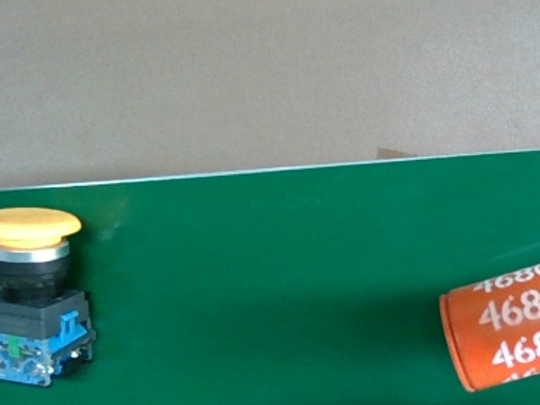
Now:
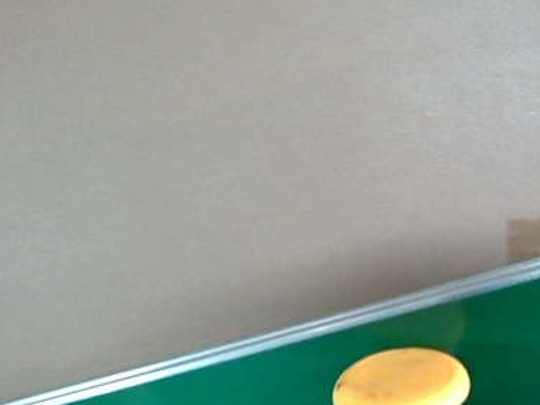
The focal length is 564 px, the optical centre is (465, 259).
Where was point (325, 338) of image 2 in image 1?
[210, 177]
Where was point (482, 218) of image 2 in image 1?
[360, 141]
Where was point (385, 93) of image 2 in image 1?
[308, 37]
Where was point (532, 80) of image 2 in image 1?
[413, 48]
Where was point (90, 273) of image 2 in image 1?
[69, 124]
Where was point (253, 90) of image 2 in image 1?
[215, 15]
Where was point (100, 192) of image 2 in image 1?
[89, 66]
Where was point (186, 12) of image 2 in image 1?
out of view
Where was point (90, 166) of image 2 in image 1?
[86, 45]
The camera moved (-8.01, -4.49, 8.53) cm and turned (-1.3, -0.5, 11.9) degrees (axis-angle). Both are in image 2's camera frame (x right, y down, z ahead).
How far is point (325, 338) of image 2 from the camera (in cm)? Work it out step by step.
Match in image 1: (210, 177)
Lens distortion: small
Without the rotation = (210, 177) rotated by (1.3, 0.5, -11.9) degrees = (203, 218)
Shift in x = 203 - 325 = -122 px
Pixels from centre = 203 - 465 = -262 px
Depth = (focal length * move right - pixels from centre * move ahead) / shift = (564 * (-8.01) - (-262) * 8.53) / (-122) = (-4517.64 - (-2234.86)) / (-122) = -2282.78 / (-122) = 18.7 cm
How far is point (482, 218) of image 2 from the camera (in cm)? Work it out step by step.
Match in image 1: (360, 141)
Lens distortion: small
Without the rotation = (360, 141) rotated by (1.3, 0.5, -11.9) degrees = (341, 152)
Shift in x = 341 - 482 = -141 px
Pixels from centre = 341 - 465 = -124 px
Depth = (focal length * move right - pixels from centre * move ahead) / shift = (564 * (-8.01) - (-124) * 8.53) / (-141) = (-4517.64 - (-1057.72)) / (-141) = -3459.92 / (-141) = 24.5 cm
